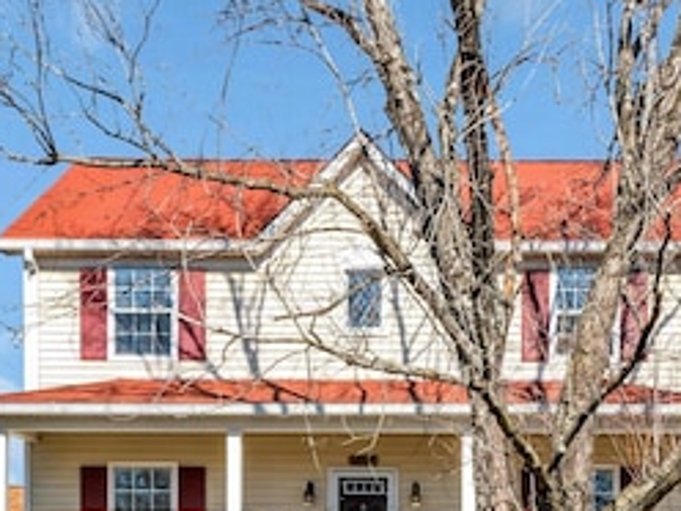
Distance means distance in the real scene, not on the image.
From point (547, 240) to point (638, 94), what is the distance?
17.0 feet

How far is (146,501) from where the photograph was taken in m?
18.3

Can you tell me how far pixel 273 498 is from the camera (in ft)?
59.4

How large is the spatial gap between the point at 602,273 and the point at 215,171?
313cm

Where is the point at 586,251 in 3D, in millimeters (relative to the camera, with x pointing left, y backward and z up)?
(-2628, -14421, 58)

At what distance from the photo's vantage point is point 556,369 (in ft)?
56.8

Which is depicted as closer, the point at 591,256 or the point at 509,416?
the point at 509,416

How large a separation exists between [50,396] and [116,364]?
187cm

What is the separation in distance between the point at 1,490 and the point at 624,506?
8980 mm

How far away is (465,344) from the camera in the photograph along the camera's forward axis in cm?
1014

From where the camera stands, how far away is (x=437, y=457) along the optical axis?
57.8ft

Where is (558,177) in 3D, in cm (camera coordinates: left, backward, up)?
(-317, -1968, 115)

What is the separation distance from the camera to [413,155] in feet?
36.2

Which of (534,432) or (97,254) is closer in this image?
(534,432)

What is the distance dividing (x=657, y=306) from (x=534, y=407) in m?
6.59

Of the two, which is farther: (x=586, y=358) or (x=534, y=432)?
(x=534, y=432)

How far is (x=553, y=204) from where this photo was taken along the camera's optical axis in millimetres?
16839

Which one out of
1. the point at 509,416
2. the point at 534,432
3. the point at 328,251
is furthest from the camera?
the point at 328,251

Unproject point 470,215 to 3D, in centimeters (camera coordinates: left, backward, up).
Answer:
(-108, -1130, 33)

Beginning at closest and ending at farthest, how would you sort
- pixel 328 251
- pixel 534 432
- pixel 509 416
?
1. pixel 509 416
2. pixel 534 432
3. pixel 328 251

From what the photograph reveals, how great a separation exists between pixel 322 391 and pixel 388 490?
1.89 meters

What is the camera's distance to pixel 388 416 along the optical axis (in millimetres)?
16011

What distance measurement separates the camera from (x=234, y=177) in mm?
10892
